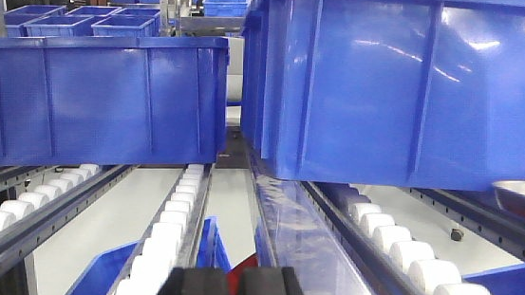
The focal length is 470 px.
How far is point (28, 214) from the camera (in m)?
0.441
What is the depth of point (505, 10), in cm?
39.4
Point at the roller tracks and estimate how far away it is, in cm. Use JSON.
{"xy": [405, 248], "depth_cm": 31.8}
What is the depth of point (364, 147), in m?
0.424
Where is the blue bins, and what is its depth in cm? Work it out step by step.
Pixel: (103, 99)
Opposite edges: (95, 37), (96, 163)
Apparent size = √((96 - 95)² + (163 - 37)²) = 126 px
Actual size ≈ 16.8 cm
Distance = focal length · actual size / apparent size = 470 · 16.8 / 126 = 62.7 cm
